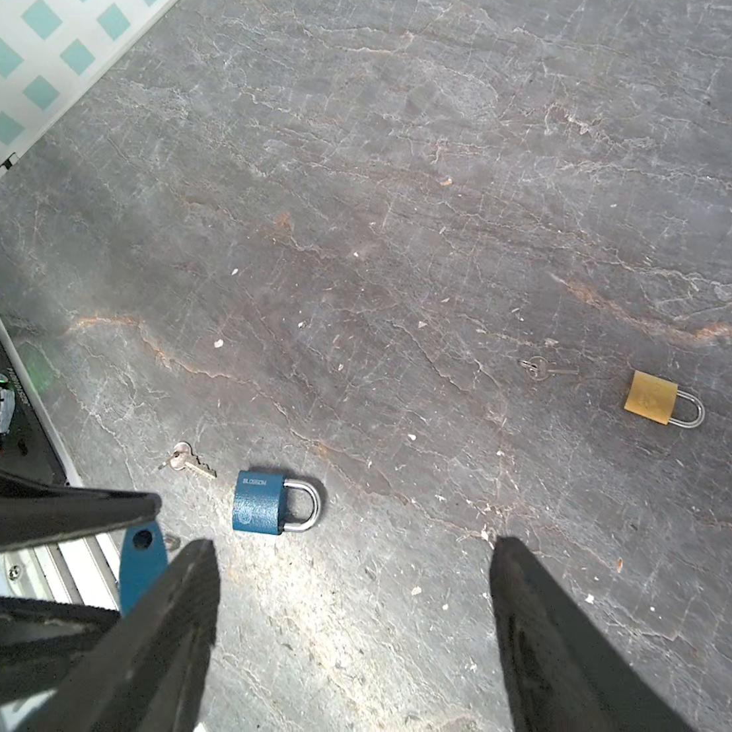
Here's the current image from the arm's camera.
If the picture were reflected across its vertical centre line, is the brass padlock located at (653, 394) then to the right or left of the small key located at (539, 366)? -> left
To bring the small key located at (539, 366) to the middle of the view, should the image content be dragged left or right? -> left
